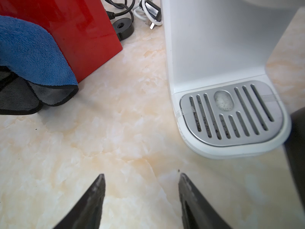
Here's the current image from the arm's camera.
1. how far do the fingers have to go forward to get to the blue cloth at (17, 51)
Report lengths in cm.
11.8 centimeters
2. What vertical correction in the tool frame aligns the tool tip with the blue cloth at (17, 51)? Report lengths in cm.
7.6 centimeters up
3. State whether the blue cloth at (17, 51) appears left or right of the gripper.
left
